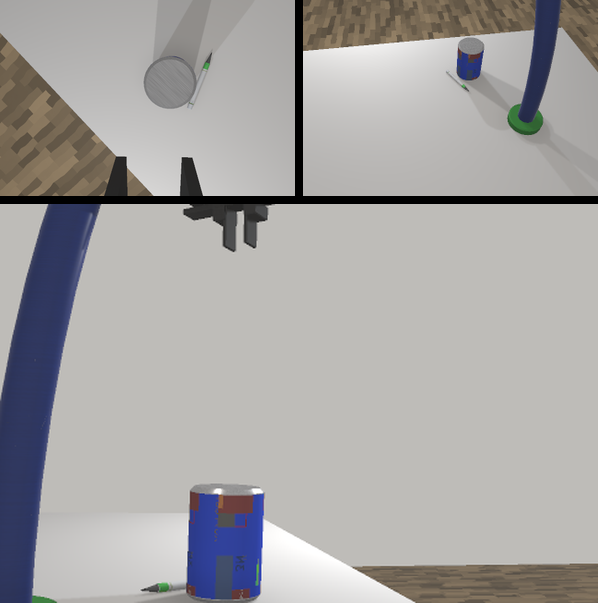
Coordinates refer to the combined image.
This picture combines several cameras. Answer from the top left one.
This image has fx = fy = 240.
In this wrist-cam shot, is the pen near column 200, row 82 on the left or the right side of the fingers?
right

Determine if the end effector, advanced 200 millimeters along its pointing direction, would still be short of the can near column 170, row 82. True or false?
true

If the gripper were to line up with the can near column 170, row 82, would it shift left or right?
right

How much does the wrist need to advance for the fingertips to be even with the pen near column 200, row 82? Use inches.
13 inches

